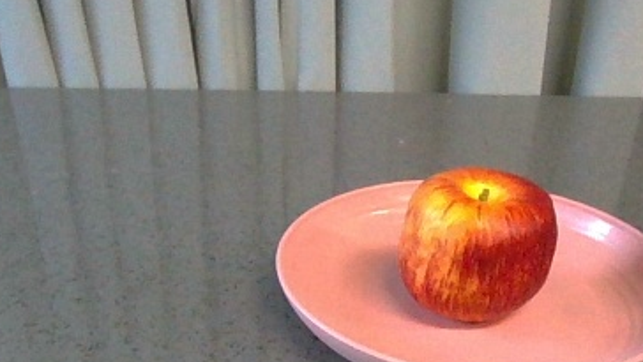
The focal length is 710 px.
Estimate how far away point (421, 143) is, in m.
0.592
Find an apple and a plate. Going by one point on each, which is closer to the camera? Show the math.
Apple: pixel (476, 253), depth: about 29.5 cm
Plate: pixel (610, 308), depth: about 34.2 cm
Comparison: 29.5 < 34.2
Closer to the camera: apple
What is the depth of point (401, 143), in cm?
59.1
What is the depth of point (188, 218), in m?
0.447
